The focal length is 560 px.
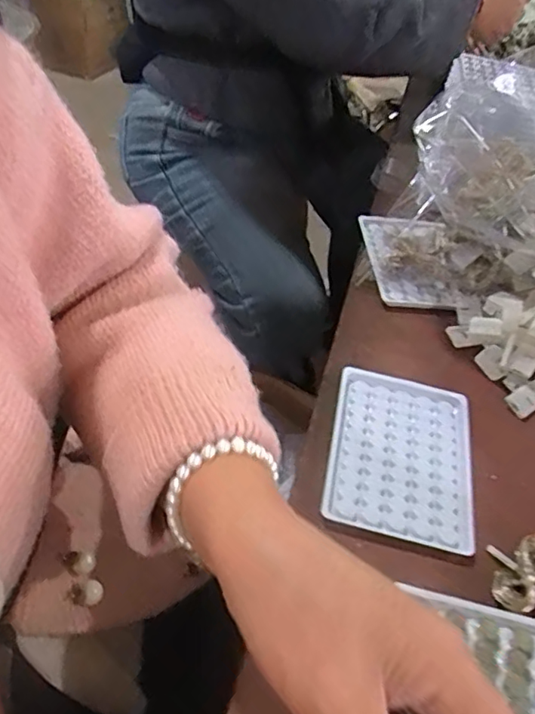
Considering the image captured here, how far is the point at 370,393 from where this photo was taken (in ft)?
1.37

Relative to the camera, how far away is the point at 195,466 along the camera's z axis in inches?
9.53

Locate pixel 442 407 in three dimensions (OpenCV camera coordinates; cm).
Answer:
(13.1, 3.9, 42.0)

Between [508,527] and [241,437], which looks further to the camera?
[508,527]

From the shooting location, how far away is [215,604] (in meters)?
0.52

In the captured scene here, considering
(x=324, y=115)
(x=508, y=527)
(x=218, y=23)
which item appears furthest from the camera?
(x=324, y=115)

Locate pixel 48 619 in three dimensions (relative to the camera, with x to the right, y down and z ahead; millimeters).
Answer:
(-131, 156, 325)

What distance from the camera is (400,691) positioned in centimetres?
18.8

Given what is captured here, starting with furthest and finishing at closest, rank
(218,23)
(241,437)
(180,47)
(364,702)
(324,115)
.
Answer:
1. (324,115)
2. (180,47)
3. (218,23)
4. (241,437)
5. (364,702)

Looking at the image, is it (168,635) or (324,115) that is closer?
(168,635)

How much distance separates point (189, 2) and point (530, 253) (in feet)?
1.98

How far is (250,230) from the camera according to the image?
87.2 cm

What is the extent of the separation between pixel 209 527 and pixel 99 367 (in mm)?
112

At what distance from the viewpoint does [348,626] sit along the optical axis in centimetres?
18.9

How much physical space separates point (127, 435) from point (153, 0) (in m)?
0.80

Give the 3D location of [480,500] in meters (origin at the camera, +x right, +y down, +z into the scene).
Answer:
(0.142, 0.096, 0.373)

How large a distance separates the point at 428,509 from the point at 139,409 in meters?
0.20

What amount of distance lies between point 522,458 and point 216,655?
0.32 metres

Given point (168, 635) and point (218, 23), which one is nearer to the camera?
point (168, 635)

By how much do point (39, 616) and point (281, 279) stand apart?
2.052 ft

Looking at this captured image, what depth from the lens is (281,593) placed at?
0.20 m

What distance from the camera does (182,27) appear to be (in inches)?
31.72

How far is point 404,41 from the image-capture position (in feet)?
2.42
